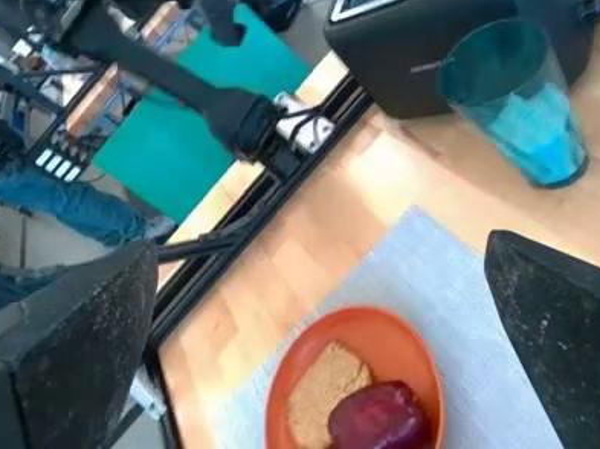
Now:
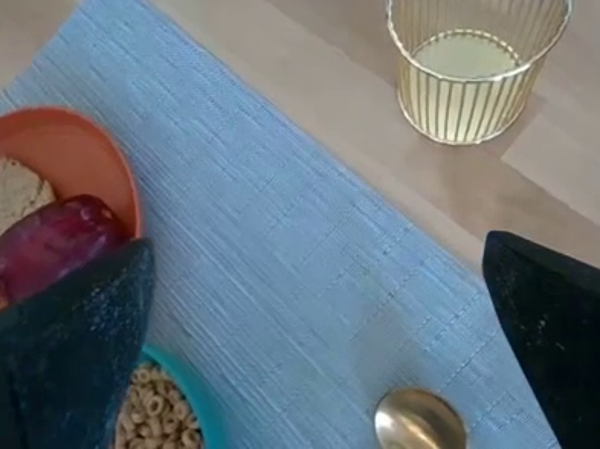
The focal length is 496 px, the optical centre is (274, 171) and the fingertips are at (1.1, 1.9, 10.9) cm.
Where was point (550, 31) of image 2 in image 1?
out of view
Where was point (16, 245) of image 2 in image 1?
[349, 413]
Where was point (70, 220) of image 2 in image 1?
[389, 400]
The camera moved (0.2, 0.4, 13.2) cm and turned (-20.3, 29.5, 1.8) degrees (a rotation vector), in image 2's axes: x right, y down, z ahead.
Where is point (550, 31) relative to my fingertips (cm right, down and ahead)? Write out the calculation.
In image 1: out of view, so can't triangulate
Estimated depth ≈ 23.3 cm
Right of the camera ≈ 13.1 cm
Down from the camera ≈ -6.7 cm
Offset = (right, down, depth) − fingertips = (13.1, -6.7, 23.3) − (1.1, 1.9, 10.9) = (12.0, -8.6, 12.4) cm
Between the fingers? no
